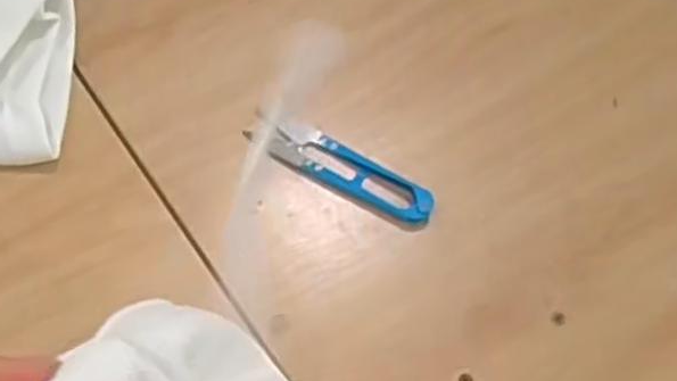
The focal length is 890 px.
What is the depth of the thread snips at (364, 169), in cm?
52.8
